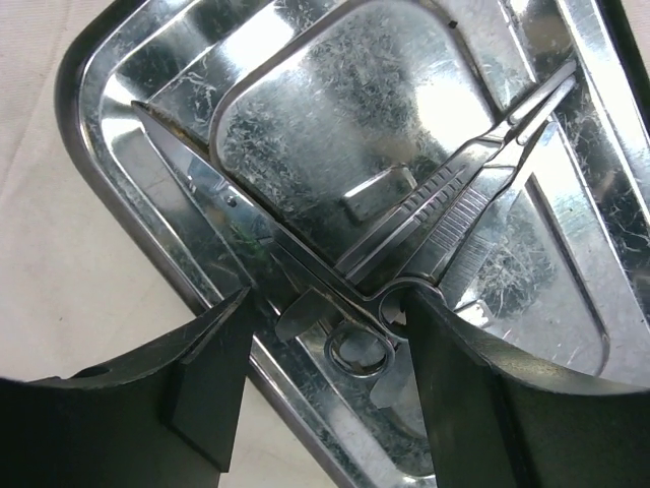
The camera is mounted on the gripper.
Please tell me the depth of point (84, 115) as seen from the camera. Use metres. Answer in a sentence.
The camera sees point (84, 115) at a depth of 0.134 metres.

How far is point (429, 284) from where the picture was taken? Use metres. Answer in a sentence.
The camera sees point (429, 284) at a depth of 0.146 metres.

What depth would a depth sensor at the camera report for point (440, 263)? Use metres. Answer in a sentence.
The depth of point (440, 263) is 0.146 metres.

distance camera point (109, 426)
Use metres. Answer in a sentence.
The scene depth at point (109, 426) is 0.053 metres.

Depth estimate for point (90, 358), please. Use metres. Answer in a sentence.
In this image, the depth of point (90, 358) is roughly 0.177 metres.

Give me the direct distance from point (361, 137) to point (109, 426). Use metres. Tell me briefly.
Straight-line distance, point (361, 137) to point (109, 426): 0.109 metres.

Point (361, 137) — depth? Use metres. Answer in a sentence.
Relative to the camera, point (361, 137) sits at a depth of 0.134 metres.

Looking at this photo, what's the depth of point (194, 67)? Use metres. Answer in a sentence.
Point (194, 67) has a depth from the camera of 0.130 metres.

